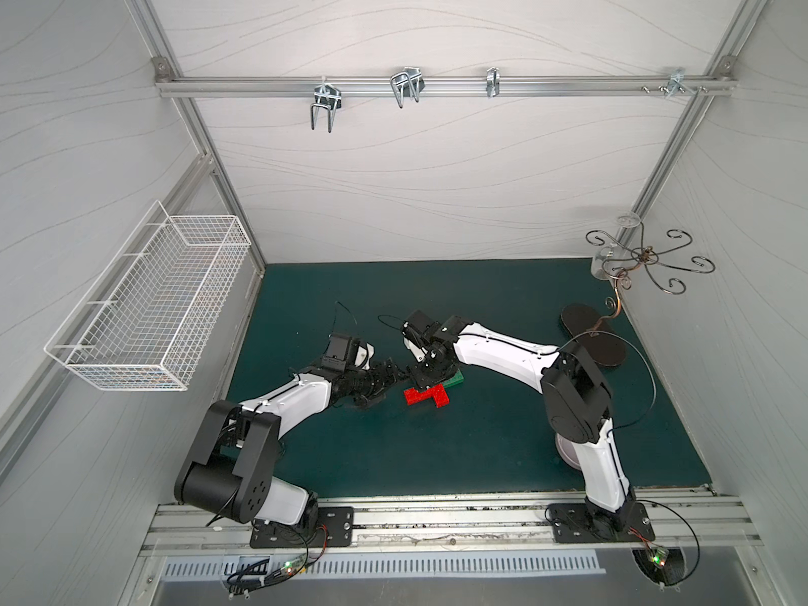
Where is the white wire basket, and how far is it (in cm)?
(150, 316), 70.3 cm
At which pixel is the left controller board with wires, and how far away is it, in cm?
(242, 580), 69.1 cm
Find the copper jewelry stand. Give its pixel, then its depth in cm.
(599, 336), 104.0 cm
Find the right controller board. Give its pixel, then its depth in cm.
(665, 565), 73.5 cm
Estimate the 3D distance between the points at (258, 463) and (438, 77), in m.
0.825
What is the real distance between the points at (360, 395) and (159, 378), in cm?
36.4
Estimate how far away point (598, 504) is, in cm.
65.0
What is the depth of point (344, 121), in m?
0.898
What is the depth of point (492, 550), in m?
0.734
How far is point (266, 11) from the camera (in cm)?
74.9
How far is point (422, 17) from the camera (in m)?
0.745
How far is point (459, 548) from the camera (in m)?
0.734
